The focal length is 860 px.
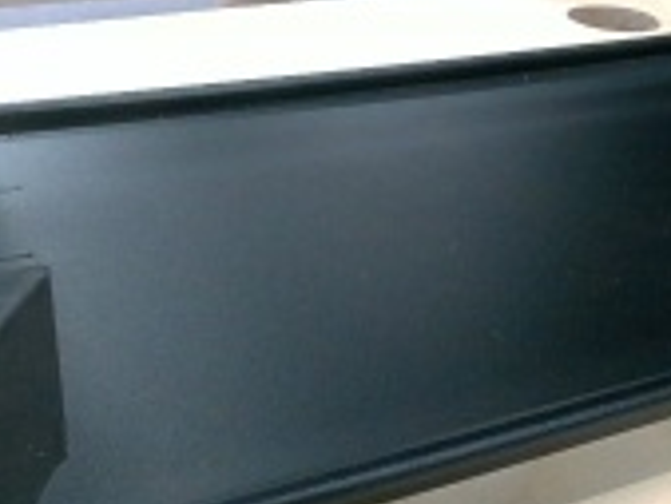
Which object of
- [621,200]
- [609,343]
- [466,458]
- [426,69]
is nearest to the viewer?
[466,458]

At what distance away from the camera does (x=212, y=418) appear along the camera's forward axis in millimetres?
150

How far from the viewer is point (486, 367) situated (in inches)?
6.48

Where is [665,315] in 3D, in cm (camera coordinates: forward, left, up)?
(18.1, -6.9, -1.3)

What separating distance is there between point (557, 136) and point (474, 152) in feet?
0.093

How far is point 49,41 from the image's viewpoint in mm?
347

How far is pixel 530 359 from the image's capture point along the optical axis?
16.7 cm

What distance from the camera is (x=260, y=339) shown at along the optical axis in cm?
16.9

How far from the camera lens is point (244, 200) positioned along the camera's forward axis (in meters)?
0.217

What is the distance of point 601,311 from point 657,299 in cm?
1.4

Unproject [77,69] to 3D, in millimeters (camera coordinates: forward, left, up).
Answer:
(322, 97, 68)

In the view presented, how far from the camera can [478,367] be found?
16.5 cm

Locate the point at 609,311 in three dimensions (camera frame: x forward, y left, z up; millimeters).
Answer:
(182, -58, -13)

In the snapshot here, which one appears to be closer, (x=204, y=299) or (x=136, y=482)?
(x=136, y=482)

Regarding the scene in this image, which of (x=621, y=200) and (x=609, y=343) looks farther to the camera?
(x=621, y=200)

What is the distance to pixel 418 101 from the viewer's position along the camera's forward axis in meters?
0.273

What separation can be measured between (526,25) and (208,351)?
272 millimetres

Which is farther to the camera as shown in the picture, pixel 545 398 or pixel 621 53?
pixel 621 53

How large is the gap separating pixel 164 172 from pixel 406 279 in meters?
0.079

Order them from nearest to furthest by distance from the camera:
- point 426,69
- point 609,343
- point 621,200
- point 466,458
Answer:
1. point 466,458
2. point 609,343
3. point 621,200
4. point 426,69

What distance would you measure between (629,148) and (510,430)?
0.443 feet

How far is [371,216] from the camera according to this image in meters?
0.212
